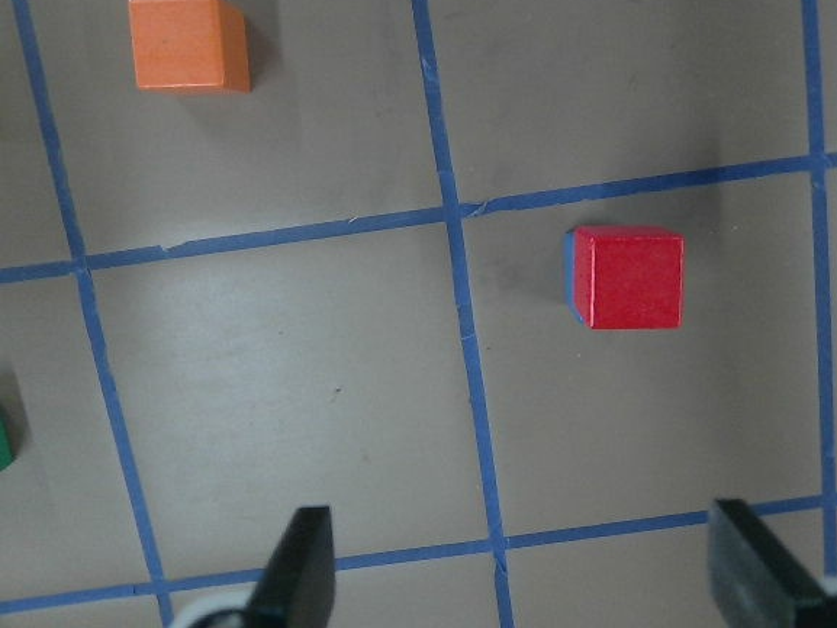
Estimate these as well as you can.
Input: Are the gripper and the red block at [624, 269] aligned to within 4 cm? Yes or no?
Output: No
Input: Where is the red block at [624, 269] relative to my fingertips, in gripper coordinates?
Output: 6.8 cm right, then 4.7 cm up, then 18.9 cm forward
